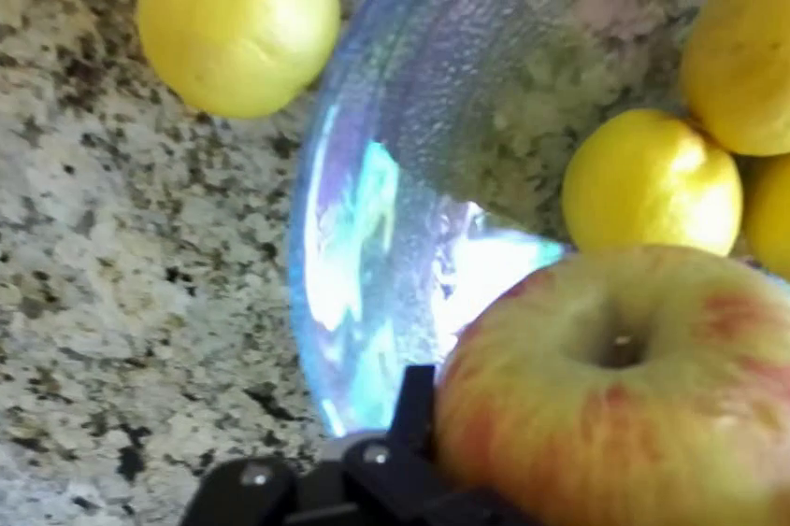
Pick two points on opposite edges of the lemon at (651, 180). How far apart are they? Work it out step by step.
Real size ≈ 6.0 cm
Opposite edges: (564, 178), (740, 183)
Size in the image = sqrt((740 - 564)^2 + (183 - 178)^2) = 176 px
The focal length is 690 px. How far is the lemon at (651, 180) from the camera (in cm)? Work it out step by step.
Depth = focal length * real size / size in the image = 690 * 6.0 / 176 = 23.5 cm
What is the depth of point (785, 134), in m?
0.213
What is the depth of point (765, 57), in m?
0.198
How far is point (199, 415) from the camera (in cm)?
34.3
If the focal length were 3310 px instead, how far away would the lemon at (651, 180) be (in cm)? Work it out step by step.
Depth = focal length * real size / size in the image = 3310 * 6.0 / 176 = 112.8 cm
